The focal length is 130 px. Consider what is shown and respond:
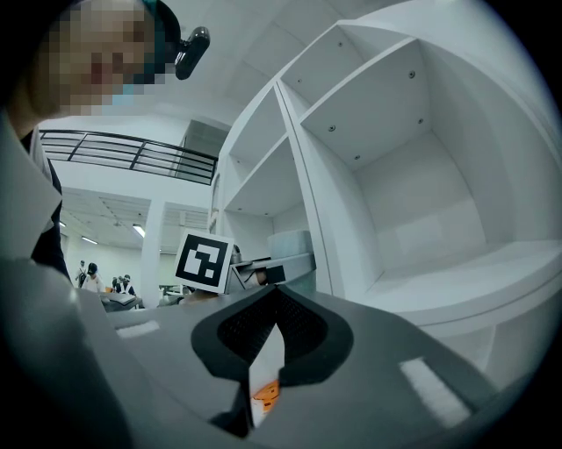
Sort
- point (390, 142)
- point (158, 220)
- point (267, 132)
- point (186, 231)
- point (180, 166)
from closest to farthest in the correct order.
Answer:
point (186, 231)
point (390, 142)
point (267, 132)
point (158, 220)
point (180, 166)

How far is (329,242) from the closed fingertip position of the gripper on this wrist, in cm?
8.1

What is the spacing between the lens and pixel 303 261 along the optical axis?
17.1cm

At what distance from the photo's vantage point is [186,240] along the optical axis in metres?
0.134

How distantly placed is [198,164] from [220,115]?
148.3cm

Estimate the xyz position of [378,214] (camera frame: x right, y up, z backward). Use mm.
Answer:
(244, 20, -290)

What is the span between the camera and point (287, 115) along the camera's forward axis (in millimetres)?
238

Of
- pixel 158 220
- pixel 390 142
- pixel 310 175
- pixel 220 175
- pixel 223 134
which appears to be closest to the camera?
pixel 310 175

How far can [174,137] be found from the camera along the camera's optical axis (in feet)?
6.992

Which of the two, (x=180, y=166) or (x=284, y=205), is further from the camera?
(x=180, y=166)

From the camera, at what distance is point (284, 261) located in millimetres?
160

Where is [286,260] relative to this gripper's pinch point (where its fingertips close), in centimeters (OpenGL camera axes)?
(1.5, 0.6, -5.6)

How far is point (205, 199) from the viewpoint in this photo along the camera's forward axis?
6.461 feet

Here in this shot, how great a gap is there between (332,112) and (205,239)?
0.903 ft

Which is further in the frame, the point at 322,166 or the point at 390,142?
the point at 390,142

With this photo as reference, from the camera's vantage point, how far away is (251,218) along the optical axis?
56.2 centimetres

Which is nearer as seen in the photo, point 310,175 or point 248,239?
point 310,175

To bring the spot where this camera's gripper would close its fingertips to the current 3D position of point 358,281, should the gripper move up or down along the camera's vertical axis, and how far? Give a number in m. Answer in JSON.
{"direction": "down", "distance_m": 0.028}

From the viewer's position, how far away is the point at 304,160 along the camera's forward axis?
19.1 centimetres

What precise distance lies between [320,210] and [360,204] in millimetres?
166

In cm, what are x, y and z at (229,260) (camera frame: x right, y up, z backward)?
(-5.7, -4.3, -14.0)

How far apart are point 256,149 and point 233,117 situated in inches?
130.64

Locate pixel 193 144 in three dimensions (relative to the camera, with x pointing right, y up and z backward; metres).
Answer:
(-2.253, 2.032, -2.800)

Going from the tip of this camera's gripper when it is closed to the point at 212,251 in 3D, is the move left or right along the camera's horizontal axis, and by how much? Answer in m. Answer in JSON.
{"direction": "left", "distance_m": 0.070}

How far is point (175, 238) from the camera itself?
3175 millimetres

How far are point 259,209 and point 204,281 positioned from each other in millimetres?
424

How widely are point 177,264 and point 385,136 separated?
434 mm
